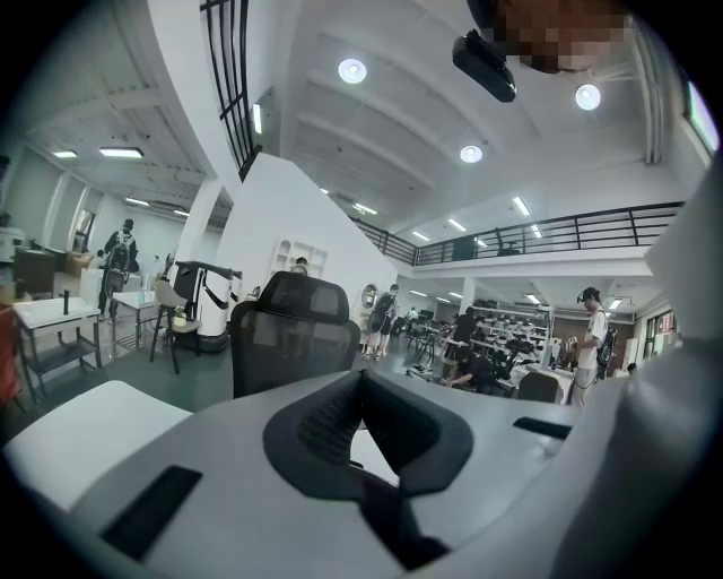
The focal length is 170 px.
Query: Which of these two is further from the camera: the point at x=476, y=205, the point at x=394, y=223?
Result: the point at x=394, y=223
Query: In terms of depth, which comes first from the camera: the point at x=287, y=137 or the point at x=357, y=206?
Result: the point at x=287, y=137
Query: Camera-to-point at x=392, y=235 range? (Unit: m)
Result: 5.84 m
Query: Tell me the distance from the viewpoint to the point at x=484, y=213. (Unit: m)
Result: 5.34 m
Query: Report the point-to-point distance between the point at x=287, y=137 and the point at x=394, y=223. (Unit: m)
Result: 5.95 m
